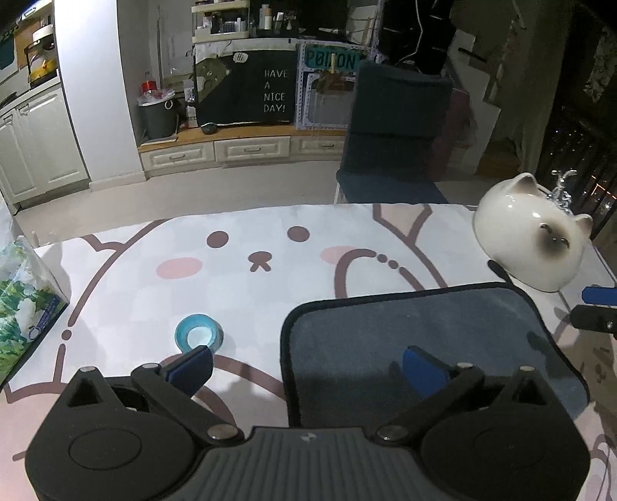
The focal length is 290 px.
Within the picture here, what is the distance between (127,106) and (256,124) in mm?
850

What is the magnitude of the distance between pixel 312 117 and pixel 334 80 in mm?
289

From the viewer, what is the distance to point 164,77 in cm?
146.0

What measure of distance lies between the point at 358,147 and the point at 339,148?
98.2 cm

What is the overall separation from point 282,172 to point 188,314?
1.680 metres

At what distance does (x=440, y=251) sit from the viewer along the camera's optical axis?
1.053ft

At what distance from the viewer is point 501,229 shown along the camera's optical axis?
0.972ft

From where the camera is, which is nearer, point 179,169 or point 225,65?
point 225,65

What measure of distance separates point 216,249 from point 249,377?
0.143 m

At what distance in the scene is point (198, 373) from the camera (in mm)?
124

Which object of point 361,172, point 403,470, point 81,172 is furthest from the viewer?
point 81,172

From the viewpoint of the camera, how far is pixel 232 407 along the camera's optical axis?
198mm

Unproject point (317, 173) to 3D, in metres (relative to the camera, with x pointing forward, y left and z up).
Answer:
(1.772, -0.067, 0.701)

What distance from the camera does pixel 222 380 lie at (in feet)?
0.690

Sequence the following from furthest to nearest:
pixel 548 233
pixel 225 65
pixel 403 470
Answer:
pixel 225 65, pixel 548 233, pixel 403 470

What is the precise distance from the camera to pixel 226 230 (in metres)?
0.312

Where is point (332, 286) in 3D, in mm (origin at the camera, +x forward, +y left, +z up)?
(275, -23, -5)

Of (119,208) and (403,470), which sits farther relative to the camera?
(119,208)

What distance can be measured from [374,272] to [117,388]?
0.254 metres

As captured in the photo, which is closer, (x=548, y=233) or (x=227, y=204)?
(x=548, y=233)

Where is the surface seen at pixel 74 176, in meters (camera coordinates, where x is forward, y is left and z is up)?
(1.452, 1.671, 0.756)

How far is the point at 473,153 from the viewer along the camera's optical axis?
194.1 cm

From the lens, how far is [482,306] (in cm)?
26.6
